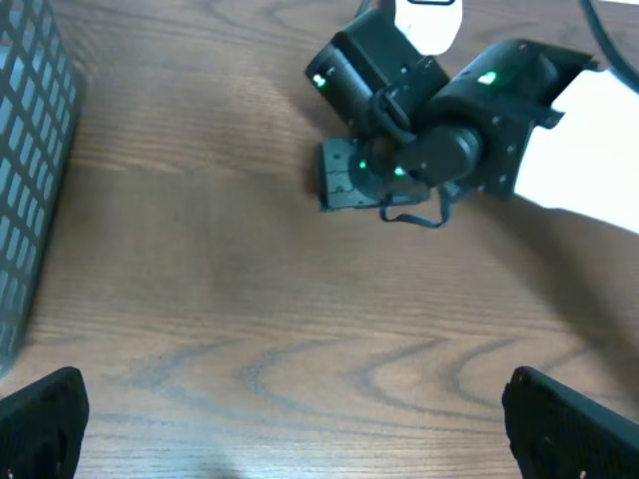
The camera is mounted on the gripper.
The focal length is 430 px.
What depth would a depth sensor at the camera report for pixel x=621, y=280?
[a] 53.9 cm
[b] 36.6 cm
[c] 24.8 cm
a
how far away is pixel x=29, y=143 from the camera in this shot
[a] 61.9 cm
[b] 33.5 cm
b
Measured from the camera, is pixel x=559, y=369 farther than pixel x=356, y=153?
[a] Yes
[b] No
a
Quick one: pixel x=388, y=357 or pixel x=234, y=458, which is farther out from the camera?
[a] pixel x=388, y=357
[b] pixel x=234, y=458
a
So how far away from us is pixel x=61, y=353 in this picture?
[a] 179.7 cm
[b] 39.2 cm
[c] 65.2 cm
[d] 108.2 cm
b
